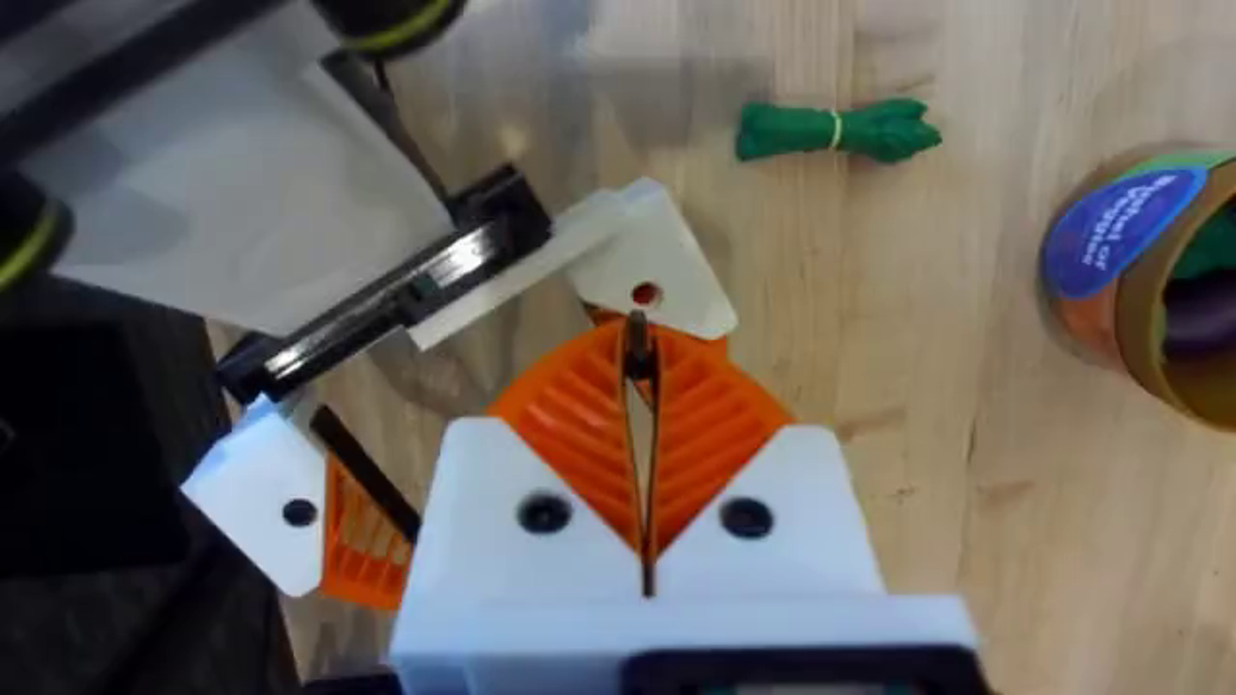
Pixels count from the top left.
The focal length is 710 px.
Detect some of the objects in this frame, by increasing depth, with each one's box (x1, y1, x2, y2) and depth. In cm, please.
1. cardboard cylinder container: [1039, 151, 1236, 431]; 33.3 cm
2. green cloth bundle: [736, 98, 942, 164]; 36.1 cm

